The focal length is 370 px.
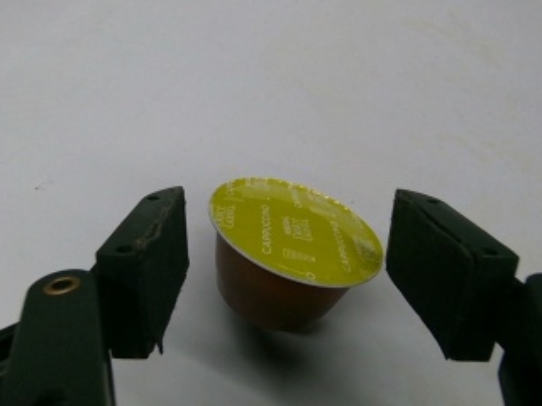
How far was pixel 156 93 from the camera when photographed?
0.621ft

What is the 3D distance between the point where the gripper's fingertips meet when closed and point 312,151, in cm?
6.9

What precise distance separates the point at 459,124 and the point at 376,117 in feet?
0.139

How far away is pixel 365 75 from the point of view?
0.207 meters

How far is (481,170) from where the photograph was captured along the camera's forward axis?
173 millimetres

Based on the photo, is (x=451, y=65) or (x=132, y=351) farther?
(x=451, y=65)

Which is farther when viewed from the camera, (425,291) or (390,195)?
(390,195)

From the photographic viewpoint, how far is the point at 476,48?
22.8 cm

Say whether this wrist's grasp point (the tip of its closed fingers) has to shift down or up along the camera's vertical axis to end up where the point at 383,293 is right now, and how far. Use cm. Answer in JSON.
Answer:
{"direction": "down", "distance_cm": 2.7}

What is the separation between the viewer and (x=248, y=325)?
12.7 centimetres

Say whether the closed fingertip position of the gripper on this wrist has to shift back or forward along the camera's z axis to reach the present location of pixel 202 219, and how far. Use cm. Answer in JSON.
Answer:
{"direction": "forward", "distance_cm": 3.7}

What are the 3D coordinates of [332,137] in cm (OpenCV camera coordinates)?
(3.0, -3.2, 17.9)

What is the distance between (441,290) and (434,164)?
0.109 m

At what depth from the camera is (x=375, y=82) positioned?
204mm

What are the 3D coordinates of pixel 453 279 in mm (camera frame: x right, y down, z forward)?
(36, 15, 75)

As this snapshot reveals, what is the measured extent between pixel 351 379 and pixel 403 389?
17 mm

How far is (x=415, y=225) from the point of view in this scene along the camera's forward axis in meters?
0.088

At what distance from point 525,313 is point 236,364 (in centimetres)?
8.6

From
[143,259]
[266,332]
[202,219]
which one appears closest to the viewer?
[143,259]

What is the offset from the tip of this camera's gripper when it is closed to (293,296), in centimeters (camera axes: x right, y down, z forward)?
(0.0, 1.4, -3.4)

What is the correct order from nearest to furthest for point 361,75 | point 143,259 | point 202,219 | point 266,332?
1. point 143,259
2. point 266,332
3. point 202,219
4. point 361,75

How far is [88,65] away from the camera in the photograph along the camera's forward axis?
20.0 centimetres

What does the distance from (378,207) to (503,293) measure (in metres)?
0.089

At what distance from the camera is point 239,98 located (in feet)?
0.625

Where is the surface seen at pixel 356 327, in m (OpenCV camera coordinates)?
(0.030, 0.043, 0.129)

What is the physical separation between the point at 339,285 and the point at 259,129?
0.383 ft

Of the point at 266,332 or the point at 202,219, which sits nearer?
the point at 266,332
